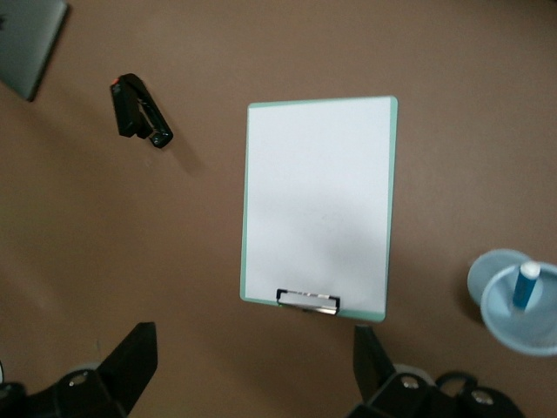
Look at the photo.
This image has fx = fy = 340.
Question: The blue marker @ x=528, y=273 sideways from the fingers: how far?
Answer: I need to move sideways to line up with the blue marker @ x=528, y=273, and the move is 23.8 cm to the right.

Question: Estimate the distance from the camera to the blue marker @ x=528, y=273.
Answer: The distance between the camera and the blue marker @ x=528, y=273 comes out to 30.3 cm.

